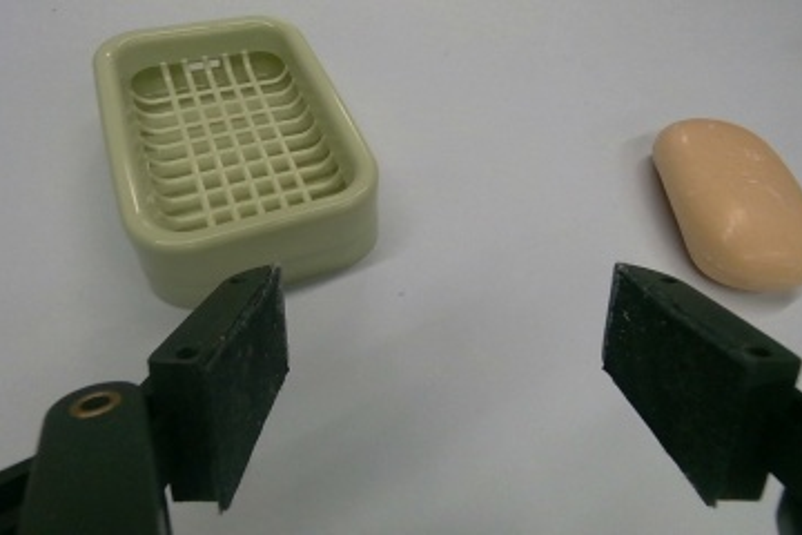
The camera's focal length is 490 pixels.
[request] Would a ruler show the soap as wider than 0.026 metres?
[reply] yes
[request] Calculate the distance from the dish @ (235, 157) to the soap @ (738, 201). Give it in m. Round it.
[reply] 0.20
